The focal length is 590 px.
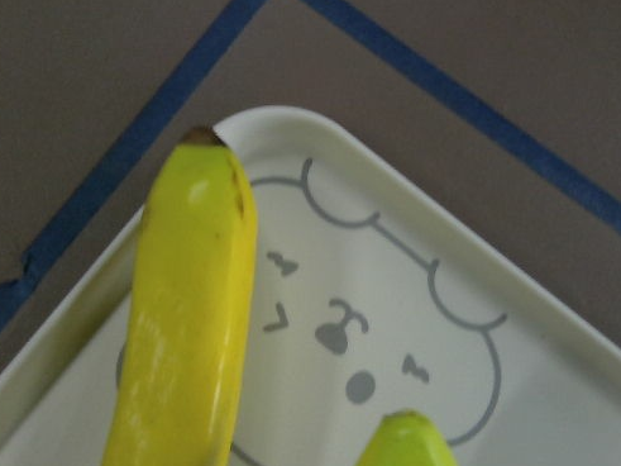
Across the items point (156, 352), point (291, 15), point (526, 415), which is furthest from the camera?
point (291, 15)

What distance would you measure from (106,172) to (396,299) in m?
0.106

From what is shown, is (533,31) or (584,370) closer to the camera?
(584,370)

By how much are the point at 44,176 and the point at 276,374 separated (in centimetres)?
10.1

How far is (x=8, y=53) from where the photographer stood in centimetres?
20.8

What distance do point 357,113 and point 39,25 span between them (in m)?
0.114

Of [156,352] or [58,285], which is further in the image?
[58,285]

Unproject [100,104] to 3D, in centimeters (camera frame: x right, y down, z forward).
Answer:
(-7.1, -4.4, 20.6)

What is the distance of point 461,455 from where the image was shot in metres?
0.189

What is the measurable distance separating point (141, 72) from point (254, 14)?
1.77 inches

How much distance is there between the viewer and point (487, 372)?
0.193 m

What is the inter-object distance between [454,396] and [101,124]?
15.0cm

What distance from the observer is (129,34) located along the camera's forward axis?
21.0 centimetres

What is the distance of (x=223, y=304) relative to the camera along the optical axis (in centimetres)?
16.0

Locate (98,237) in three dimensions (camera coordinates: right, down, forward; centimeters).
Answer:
(-7.0, 0.1, 19.9)

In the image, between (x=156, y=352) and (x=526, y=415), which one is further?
(x=526, y=415)

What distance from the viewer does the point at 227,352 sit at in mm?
159

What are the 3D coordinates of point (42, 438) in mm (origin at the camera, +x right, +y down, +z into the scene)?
(-83, 64, 187)

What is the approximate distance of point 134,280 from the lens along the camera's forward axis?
165mm

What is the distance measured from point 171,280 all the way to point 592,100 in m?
0.161

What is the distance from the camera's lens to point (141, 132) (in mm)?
204

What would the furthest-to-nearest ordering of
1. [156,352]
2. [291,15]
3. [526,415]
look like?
[291,15] → [526,415] → [156,352]

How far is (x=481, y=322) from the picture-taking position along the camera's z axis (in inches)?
7.70
